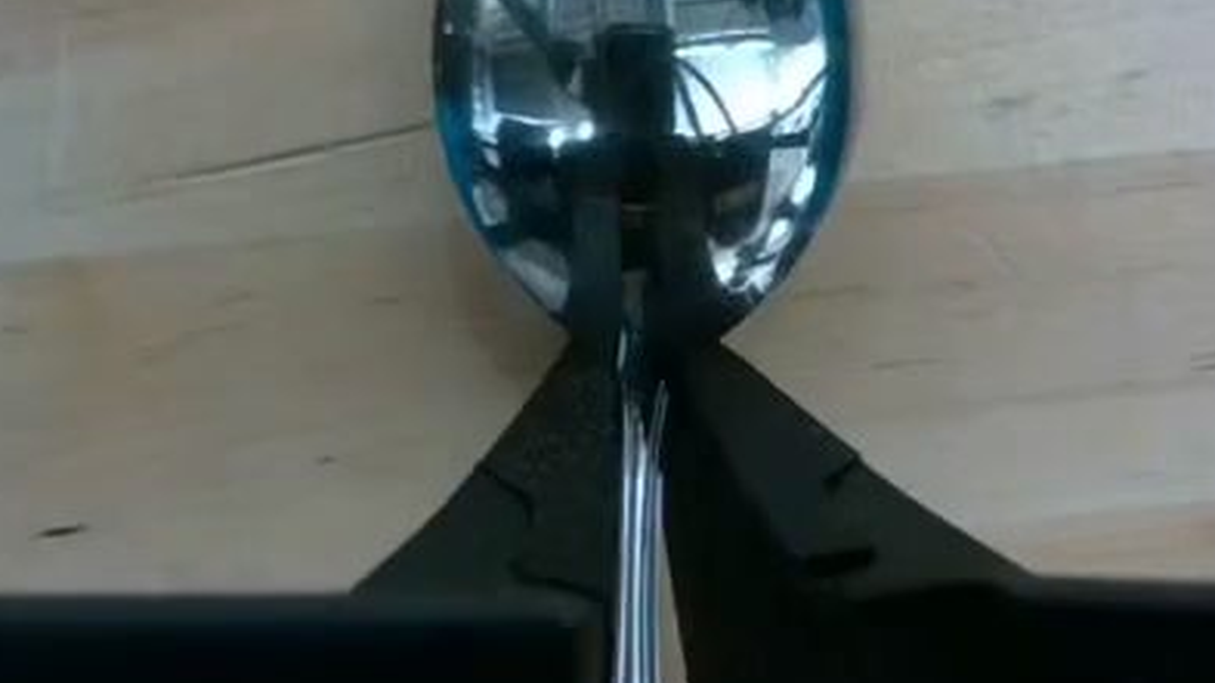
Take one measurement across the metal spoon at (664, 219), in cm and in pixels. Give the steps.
Physical span ~ 3.3 cm
Edge pixels: (474, 219), (817, 219)
Span in the image = 817 - 474 = 343 px
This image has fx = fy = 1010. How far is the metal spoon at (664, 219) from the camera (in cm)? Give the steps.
Distance = focal length * physical span / span in the image = 1010 * 3.3 / 343 = 9.7 cm
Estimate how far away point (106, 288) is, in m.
0.11
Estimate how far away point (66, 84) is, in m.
0.10
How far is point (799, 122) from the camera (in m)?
0.09
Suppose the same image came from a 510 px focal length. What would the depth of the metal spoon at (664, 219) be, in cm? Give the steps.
Distance = focal length * physical span / span in the image = 510 * 3.3 / 343 = 4.9 cm
